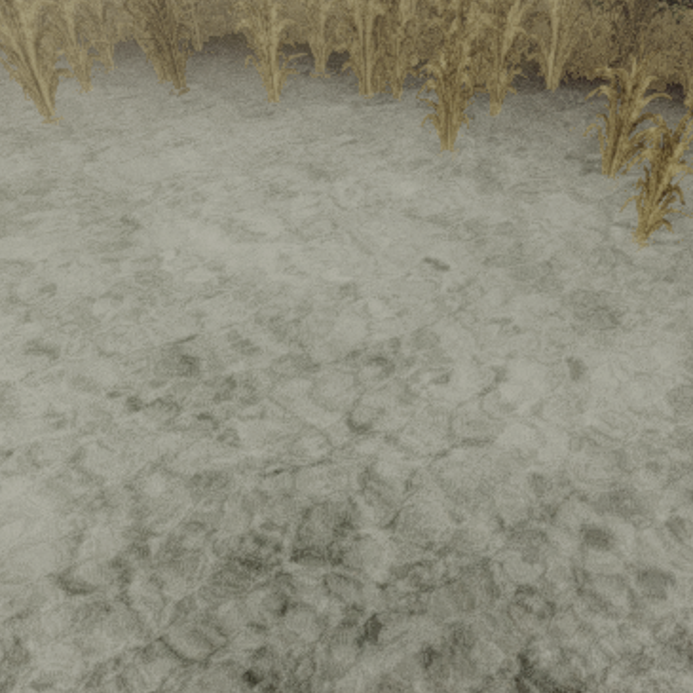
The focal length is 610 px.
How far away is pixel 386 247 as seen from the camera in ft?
18.0

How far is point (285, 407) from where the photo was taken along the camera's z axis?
14.1 feet

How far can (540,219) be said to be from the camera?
222 inches

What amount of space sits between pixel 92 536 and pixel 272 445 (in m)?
1.17

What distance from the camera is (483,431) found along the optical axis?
4.04m

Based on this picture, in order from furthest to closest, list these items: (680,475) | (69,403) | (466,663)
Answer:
(69,403) → (680,475) → (466,663)

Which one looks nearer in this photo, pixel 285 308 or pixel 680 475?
pixel 680 475

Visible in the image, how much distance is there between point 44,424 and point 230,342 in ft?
4.55

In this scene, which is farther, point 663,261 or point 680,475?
point 663,261

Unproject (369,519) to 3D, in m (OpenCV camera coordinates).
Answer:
(0.14, 1.01, 3.67)

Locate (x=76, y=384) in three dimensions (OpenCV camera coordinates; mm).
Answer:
(-1978, 264, 4577)

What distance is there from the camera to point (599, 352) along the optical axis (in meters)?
4.46

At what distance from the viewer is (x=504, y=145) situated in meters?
6.66

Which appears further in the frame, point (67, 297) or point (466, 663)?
point (67, 297)

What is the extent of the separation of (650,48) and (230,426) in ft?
24.1

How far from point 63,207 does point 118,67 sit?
12.5 feet

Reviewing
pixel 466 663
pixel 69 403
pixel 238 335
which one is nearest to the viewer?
pixel 466 663

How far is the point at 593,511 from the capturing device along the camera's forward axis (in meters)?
3.60

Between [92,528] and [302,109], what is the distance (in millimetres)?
5689

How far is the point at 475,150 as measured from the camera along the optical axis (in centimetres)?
661

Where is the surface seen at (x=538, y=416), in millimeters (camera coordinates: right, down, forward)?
(1293, 461, 4090)

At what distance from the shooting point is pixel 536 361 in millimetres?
4434

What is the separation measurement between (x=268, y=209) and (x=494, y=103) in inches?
123
